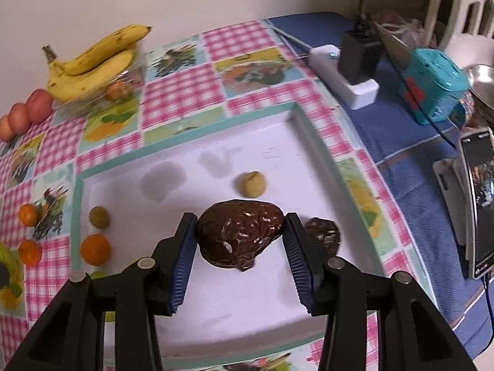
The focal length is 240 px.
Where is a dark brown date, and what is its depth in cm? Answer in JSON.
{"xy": [239, 236], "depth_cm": 10.4}
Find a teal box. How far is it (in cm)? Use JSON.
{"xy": [430, 82], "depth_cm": 20.6}
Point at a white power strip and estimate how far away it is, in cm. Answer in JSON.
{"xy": [344, 75], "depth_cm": 27.4}
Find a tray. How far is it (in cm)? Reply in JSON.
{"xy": [201, 140], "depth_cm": 26.6}
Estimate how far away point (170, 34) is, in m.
0.428
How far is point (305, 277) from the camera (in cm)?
7.5
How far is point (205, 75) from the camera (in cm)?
35.6
